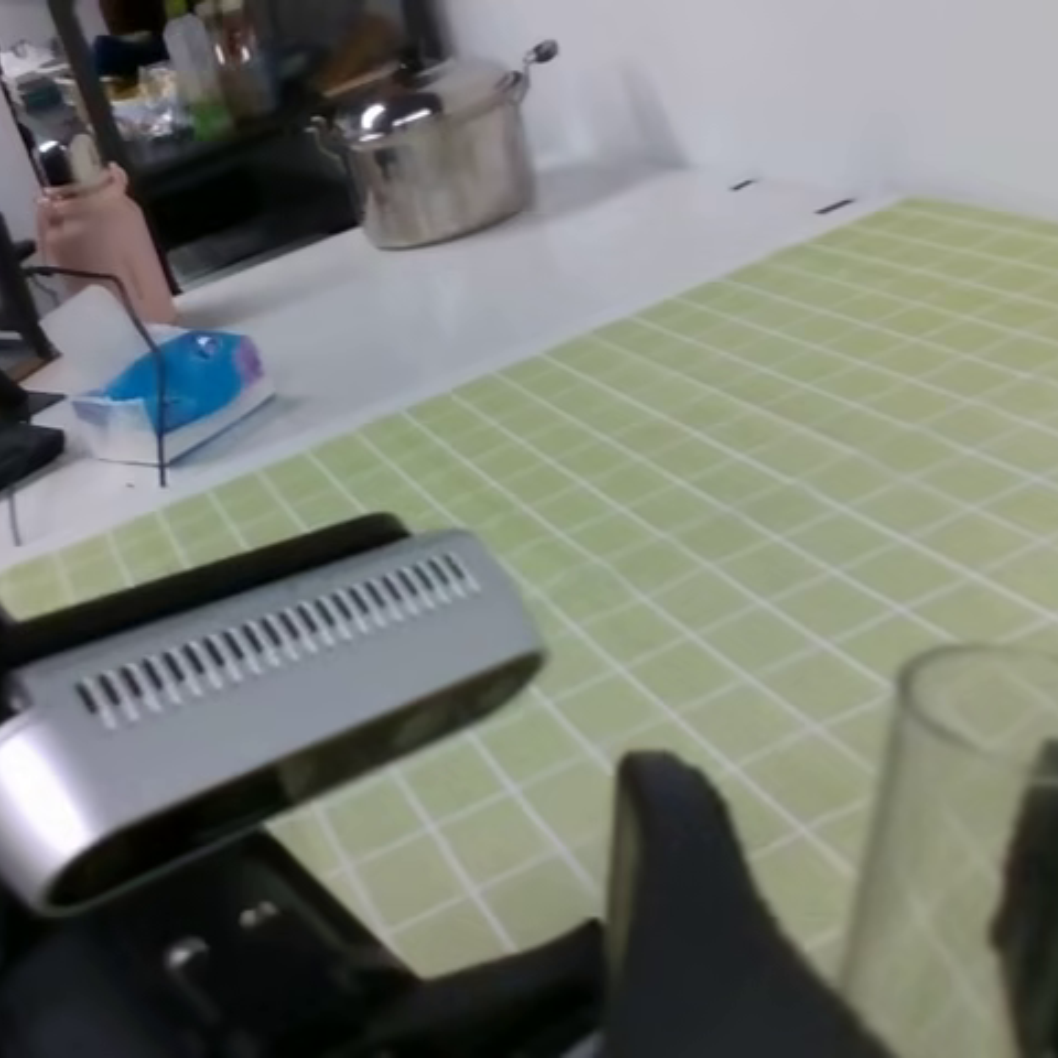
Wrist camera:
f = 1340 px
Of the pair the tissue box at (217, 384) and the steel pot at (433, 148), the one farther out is the steel pot.
